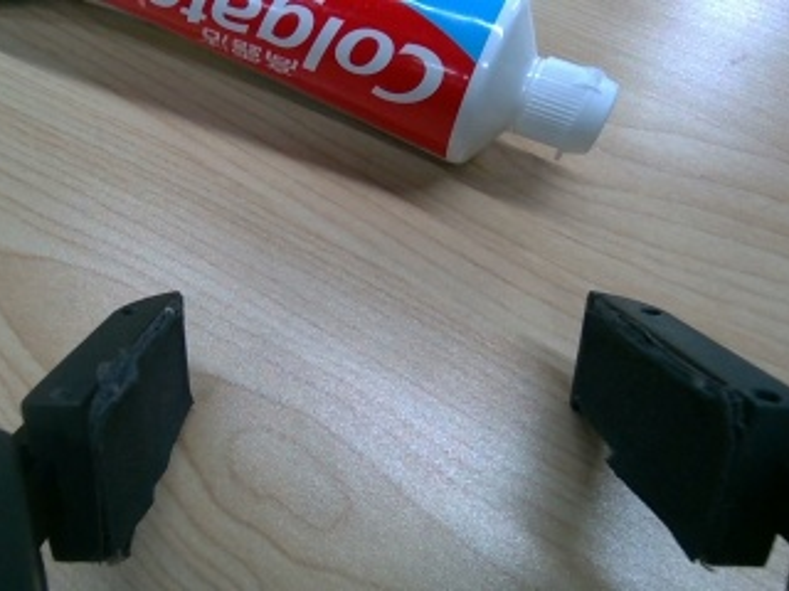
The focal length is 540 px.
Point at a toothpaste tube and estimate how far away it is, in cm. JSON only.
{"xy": [427, 67], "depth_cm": 10.7}
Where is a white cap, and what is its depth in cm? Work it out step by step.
Location: (568, 97)
Edge pixels: (525, 88), (605, 120)
Size in the image = sqrt((605 - 525)^2 + (120 - 88)^2) = 86 px
True size: about 1.8 cm
Depth = focal length * true size / size in the image = 540 * 1.8 / 86 = 11.3 cm
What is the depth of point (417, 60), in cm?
10.8
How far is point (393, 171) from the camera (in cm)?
13.3
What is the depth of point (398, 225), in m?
0.126
